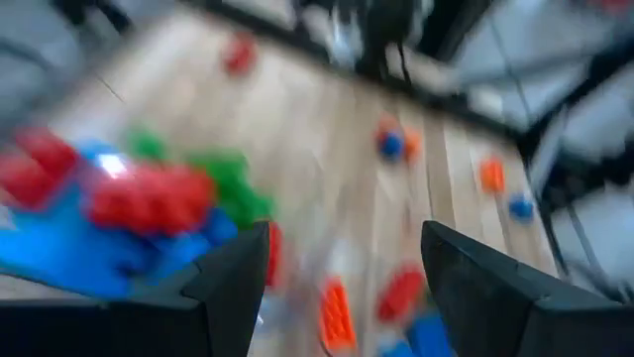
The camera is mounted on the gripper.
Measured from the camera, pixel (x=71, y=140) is 13.5 inches away.
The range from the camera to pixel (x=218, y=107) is 17.5 inches.
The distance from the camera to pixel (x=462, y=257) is 3.2 inches.
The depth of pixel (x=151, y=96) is 16.3 inches.
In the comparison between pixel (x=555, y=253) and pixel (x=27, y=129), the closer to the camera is pixel (x=27, y=129).
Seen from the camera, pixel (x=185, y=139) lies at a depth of 15.5 inches.
